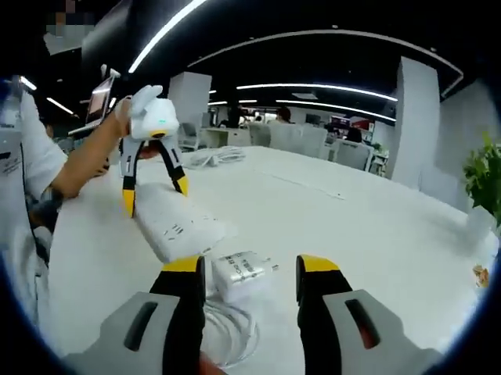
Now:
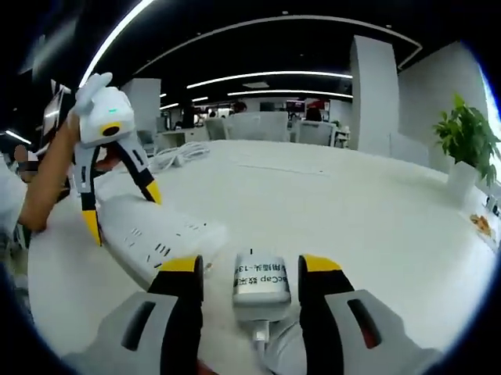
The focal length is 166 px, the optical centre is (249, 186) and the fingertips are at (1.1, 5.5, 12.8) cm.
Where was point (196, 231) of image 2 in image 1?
[206, 221]
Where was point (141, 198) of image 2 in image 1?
[171, 188]
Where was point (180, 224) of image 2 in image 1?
[197, 214]
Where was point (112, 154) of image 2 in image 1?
[153, 146]
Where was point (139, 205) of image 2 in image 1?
[169, 193]
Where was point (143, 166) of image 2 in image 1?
[178, 163]
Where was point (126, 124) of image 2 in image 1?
[171, 131]
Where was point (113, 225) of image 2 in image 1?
[144, 204]
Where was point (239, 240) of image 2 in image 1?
[244, 238]
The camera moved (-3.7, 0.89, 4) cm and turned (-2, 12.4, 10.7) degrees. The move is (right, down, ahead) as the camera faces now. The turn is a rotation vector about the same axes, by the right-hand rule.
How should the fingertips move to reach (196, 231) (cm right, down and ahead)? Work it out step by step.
Match in image 1: (206, 221)
Lens distortion: small
Without the rotation = (206, 221) rotated by (2, -12.4, -10.7) degrees = (173, 229)
Shift in x = 173 - 196 = -23 px
Pixels from centre = 173 - 249 = -76 px
Depth = (focal length * move right - pixels from centre * move ahead) / shift = (166 * (-3.7) - (-76) * 4) / (-23) = (-614.2 - (-304)) / (-23) = -310.2 / (-23) = 13.5 cm
Right of the camera ≈ -4.6 cm
Down from the camera ≈ 3.9 cm
From the fingertips = (right, down, depth) - fingertips = (-4.6, 3.9, 13.5) - (1.1, 5.5, 12.8) = (-5.7, -1.6, 0.7) cm
Between the fingers? no
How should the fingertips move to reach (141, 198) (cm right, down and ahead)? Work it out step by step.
Match in image 1: (171, 188)
Lens distortion: too large to triangulate
Depth ≈ 20.8 cm
Right of the camera ≈ -16.2 cm
Down from the camera ≈ 1.8 cm
From the fingertips = (right, down, depth) - fingertips = (-16.2, 1.8, 20.8) - (1.1, 5.5, 12.8) = (-17.3, -3.7, 8.0) cm
Between the fingers? no
